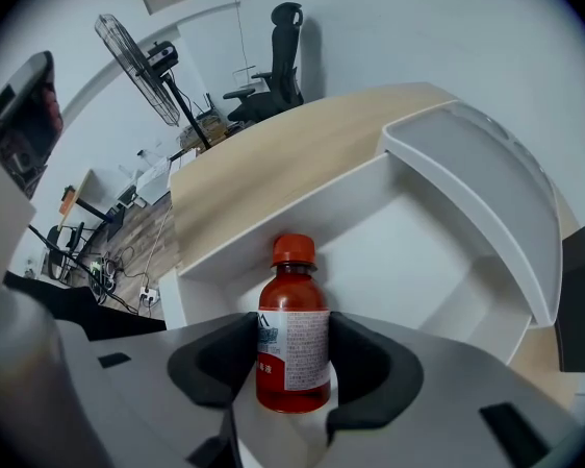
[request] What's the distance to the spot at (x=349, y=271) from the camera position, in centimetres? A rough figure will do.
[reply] 13 centimetres or so.
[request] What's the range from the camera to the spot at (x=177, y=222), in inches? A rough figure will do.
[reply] It's 8 inches away.
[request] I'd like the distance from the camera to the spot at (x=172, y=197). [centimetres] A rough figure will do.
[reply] Estimated at 23 centimetres.
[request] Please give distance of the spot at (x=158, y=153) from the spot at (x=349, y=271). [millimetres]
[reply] Roughly 2435 millimetres.
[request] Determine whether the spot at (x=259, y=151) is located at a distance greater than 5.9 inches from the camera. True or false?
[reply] true
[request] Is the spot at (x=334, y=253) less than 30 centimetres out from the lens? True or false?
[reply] true
